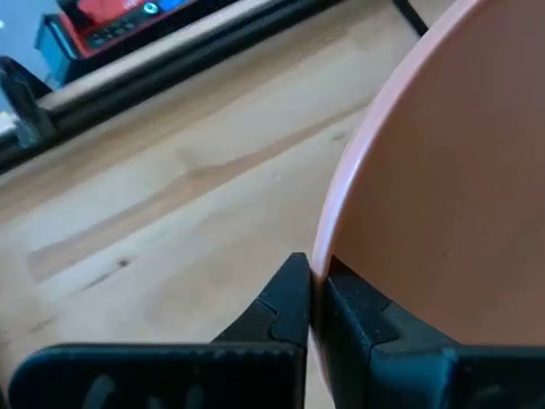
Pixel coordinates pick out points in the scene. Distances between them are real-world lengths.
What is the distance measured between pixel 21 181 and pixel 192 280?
0.16m

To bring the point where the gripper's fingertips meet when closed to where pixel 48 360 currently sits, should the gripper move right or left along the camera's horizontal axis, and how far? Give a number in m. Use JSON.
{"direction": "left", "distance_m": 0.035}

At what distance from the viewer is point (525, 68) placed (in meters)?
0.11

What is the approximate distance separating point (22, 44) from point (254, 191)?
130.4 centimetres

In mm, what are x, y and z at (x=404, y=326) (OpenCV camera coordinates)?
(23, 22, 64)

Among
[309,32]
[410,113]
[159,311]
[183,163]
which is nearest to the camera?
[410,113]

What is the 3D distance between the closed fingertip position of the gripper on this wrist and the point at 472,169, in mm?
60

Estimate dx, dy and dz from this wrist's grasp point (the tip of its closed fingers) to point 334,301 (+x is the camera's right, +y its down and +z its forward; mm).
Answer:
(0, 1, -29)

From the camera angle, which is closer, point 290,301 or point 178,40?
point 290,301

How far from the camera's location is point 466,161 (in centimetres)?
11.3

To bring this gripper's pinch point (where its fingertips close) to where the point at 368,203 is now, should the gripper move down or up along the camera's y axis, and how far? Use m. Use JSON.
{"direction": "up", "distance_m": 0.020}

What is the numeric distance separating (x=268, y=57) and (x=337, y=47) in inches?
2.43

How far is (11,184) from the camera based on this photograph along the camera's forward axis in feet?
0.98

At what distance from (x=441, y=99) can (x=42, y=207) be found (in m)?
0.30

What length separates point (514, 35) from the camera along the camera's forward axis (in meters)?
0.10

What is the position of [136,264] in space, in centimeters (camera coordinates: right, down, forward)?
(-10.5, 4.6, 28.6)

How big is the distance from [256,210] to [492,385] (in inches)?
10.24

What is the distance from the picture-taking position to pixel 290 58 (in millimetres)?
320

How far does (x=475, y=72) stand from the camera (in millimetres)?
101

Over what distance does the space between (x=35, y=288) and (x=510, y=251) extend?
0.31 metres

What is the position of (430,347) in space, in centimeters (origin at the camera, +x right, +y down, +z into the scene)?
(2.5, 2.3, 5.7)

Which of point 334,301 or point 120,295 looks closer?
point 334,301

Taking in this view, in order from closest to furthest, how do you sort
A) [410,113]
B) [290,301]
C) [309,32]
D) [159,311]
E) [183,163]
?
[290,301] < [410,113] < [159,311] < [183,163] < [309,32]

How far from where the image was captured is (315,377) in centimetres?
26.8

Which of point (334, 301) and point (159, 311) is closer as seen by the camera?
point (334, 301)

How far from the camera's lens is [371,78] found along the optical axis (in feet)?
1.03

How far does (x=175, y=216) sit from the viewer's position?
0.962 ft
